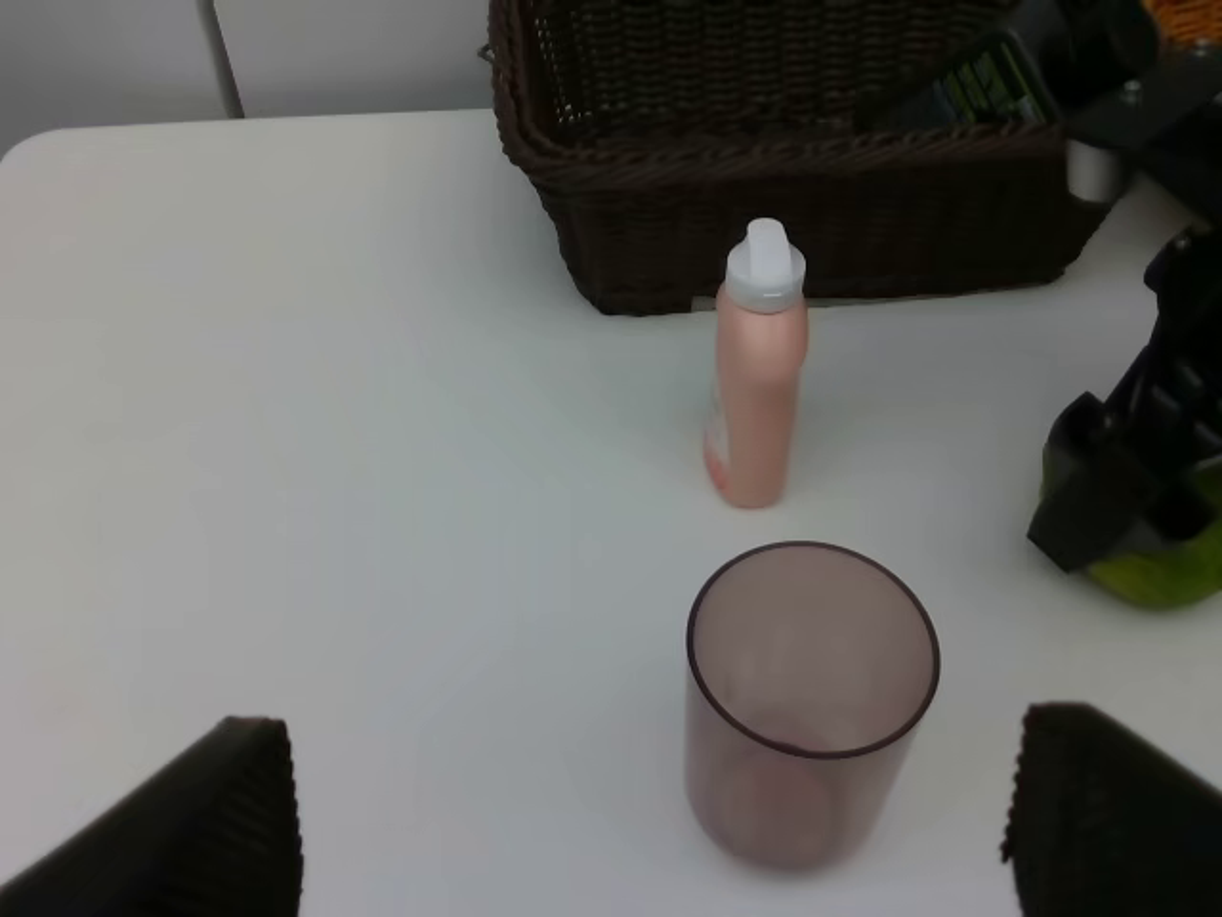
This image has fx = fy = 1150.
> Suppose you trimmed away the right half of the picture. Would most of the cup remain?
No
> With sorted(objs, key=lambda o: o.x), would the cup appear before or after a detection at the image's centre column?
After
